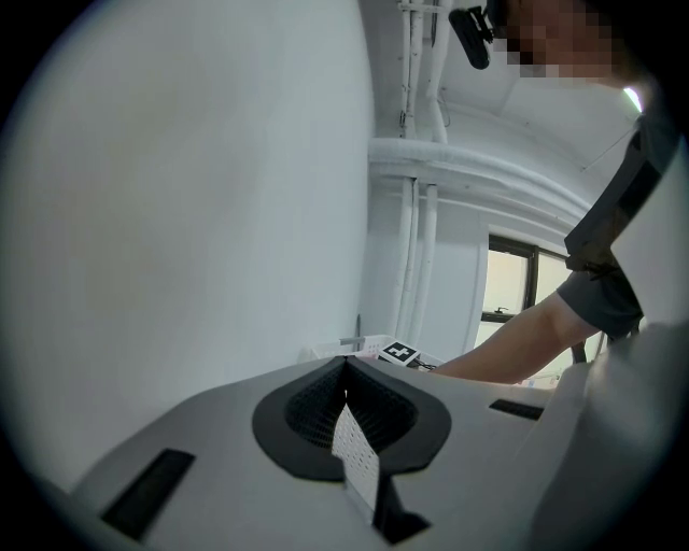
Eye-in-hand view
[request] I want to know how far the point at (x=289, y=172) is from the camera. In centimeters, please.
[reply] 24.1 centimeters
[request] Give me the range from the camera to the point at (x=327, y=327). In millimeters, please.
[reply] 589 millimeters
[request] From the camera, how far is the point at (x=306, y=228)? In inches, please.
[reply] 13.2 inches
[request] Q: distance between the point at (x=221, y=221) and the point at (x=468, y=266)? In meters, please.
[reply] 1.554 meters
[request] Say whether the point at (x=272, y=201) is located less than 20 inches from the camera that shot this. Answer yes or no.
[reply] Yes
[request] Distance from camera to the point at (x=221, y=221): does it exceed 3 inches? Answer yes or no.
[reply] Yes
